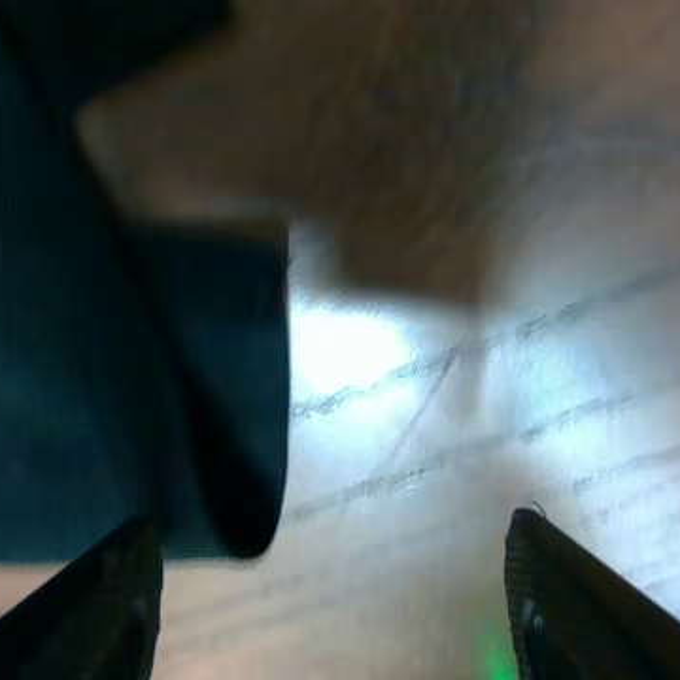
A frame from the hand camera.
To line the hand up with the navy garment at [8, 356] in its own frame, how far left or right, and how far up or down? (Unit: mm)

It's 57 millimetres to the left and 23 millimetres up.

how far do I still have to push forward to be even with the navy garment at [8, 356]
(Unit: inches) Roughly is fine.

About 1 inch.

